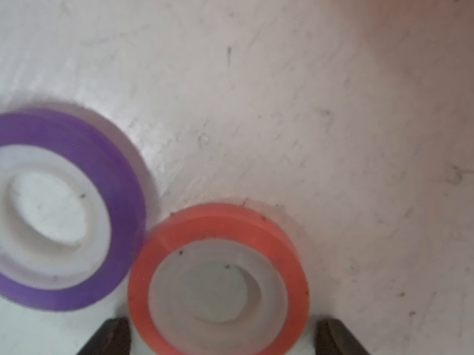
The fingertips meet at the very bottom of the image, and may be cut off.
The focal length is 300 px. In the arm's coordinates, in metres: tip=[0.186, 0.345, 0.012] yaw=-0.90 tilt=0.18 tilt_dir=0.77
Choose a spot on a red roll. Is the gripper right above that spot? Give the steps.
Red roll: pixel (217, 289)
Spot straight below the gripper: (233, 337)
Offset right in the image ≈ -0.005 m
Offset up in the image ≈ 0.014 m
Image right, in the arm's axes = (cos(yaw), sin(yaw)) = (cos(-0.90), sin(-0.90)) = (0.622, -0.783)
Image up, in the arm's axes = (-sin(yaw), cos(yaw)) = (0.783, 0.622)
Move = offset right × image right + offset up × image up = -0.005 × (0.622, -0.783) + 0.014 × (0.783, 0.622) = (0.008, 0.013) m
New position = tip + move = (0.186, 0.345) + (0.008, 0.013) = (0.194, 0.358) m
Length of the move = √(0.008² + 0.013²) = 0.015 m
Lined up (within 0.02 m)? 0.015 < 0.02, so yes
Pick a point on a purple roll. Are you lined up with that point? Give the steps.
Purple roll: pixel (37, 211)
Spot straight below the gripper: (233, 337)
Offset right in the image ≈ -0.057 m
Offset up in the image ≈ 0.039 m
Image right, in the arm's axes = (cos(yaw), sin(yaw)) = (cos(-0.90), sin(-0.90)) = (0.622, -0.783)
Image up, in the arm's axes = (-sin(yaw), cos(yaw)) = (0.783, 0.622)
Move = offset right × image right + offset up × image up = -0.057 × (0.622, -0.783) + 0.039 × (0.783, 0.622) = (-0.005, 0.069) m
New position = tip + move = (0.186, 0.345) + (-0.005, 0.069) = (0.181, 0.414) m
Length of the move = √((-0.005)² + 0.069²) = 0.069 m
Lined up (within 0.02 m)? 0.069 ≥ 0.02, so no
